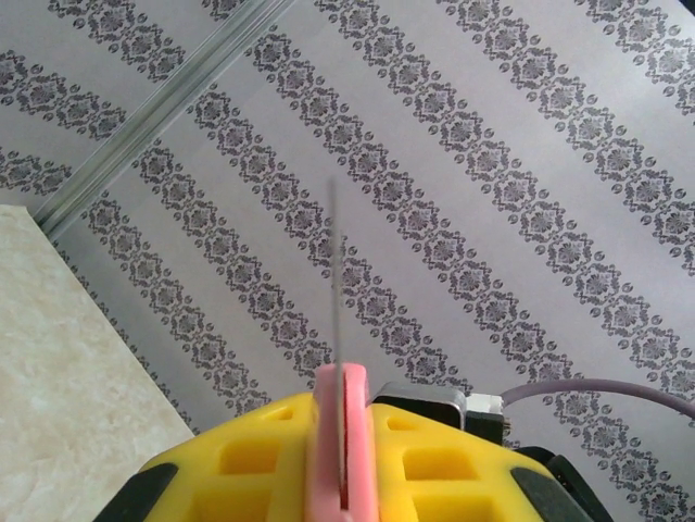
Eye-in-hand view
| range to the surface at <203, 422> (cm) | 71.7 |
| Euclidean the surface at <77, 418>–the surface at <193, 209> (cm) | 35.3 |
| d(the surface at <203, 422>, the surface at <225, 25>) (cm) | 64.7 |
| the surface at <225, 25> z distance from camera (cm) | 67.0 |
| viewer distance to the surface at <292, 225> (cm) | 68.9 |
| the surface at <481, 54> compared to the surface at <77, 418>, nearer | surface at <77, 418> |
